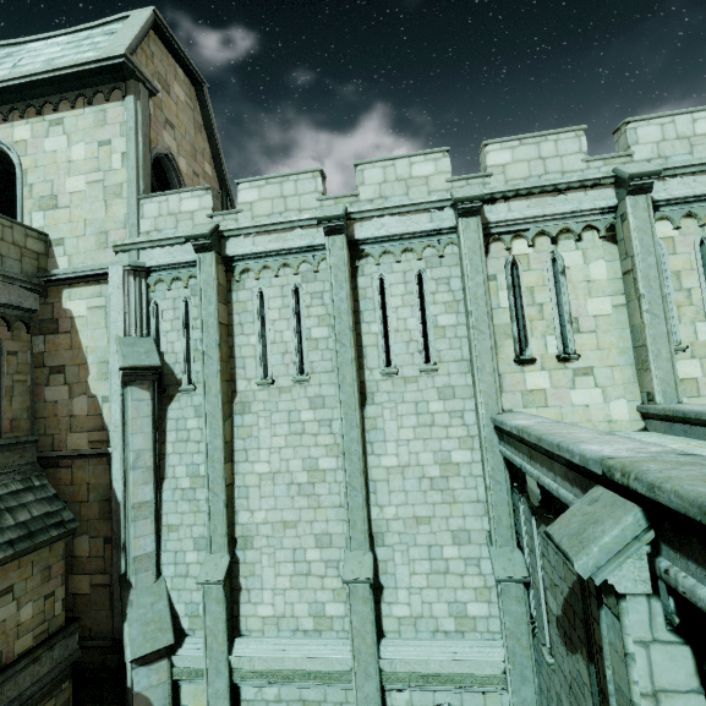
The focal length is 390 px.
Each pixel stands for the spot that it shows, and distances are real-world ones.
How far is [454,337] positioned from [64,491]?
1103 centimetres

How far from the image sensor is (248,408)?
400 inches

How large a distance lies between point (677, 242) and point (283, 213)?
31.0 feet

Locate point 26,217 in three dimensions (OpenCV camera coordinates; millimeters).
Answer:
(-9477, -3943, 11472)

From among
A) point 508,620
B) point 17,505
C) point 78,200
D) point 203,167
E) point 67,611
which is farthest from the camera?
point 203,167

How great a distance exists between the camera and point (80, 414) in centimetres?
1068

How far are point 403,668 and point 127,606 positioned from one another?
20.9ft

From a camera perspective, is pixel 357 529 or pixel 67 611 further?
pixel 67 611

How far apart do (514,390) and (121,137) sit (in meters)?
12.7

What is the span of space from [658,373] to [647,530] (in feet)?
22.0

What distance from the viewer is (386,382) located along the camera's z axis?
9680mm

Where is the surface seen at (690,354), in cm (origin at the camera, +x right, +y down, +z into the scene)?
(759, 3, 870)

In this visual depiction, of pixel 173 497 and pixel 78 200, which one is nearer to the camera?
pixel 173 497

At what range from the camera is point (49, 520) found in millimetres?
9616

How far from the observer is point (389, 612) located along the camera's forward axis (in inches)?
348

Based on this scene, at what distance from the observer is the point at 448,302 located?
960cm

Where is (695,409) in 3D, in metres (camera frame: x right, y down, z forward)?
(6.14, 1.01, 6.95)

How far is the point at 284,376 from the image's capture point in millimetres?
10092

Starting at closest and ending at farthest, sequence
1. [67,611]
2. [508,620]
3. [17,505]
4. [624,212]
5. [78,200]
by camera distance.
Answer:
[508,620]
[624,212]
[17,505]
[67,611]
[78,200]

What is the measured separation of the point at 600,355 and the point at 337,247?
21.9ft

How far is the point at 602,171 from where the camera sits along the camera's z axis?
8935 mm

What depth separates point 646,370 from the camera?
8.45m
